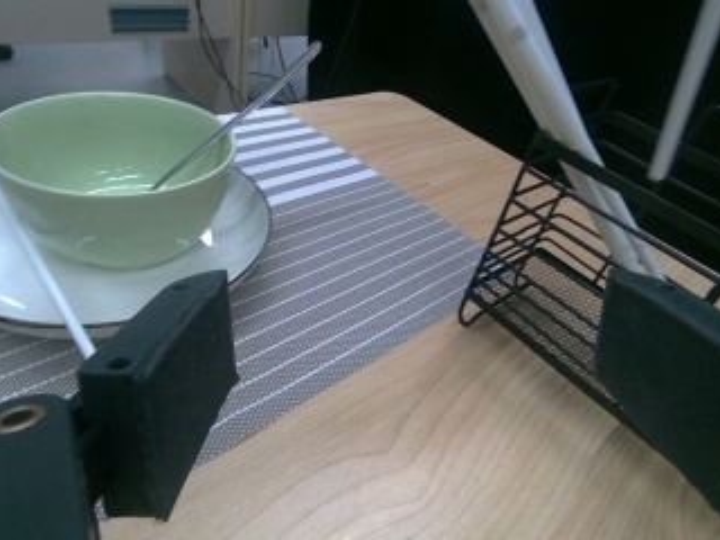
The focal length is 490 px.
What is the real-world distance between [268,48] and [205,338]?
6.559 ft

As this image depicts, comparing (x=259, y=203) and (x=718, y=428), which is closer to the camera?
(x=718, y=428)

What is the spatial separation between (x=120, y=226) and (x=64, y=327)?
53 mm

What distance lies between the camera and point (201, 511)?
0.629ft

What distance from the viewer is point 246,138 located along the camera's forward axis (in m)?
0.436

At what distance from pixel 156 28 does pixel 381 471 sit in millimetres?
1443

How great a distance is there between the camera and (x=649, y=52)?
790mm

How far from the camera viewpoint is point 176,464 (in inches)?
2.85

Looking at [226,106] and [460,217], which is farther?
[226,106]

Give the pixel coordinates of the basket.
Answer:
[561, 304]

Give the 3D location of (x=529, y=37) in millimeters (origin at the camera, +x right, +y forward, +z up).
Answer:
(65, 185, 89)

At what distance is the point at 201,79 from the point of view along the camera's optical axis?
1714 millimetres

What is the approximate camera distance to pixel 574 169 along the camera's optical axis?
0.219 meters

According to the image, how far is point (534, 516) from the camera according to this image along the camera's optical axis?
0.216 m

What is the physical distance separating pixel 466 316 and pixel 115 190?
0.768 feet

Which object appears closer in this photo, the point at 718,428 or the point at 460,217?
the point at 718,428

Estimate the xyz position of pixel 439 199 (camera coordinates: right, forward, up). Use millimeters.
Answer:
(69, 419, 61)

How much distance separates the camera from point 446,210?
406mm
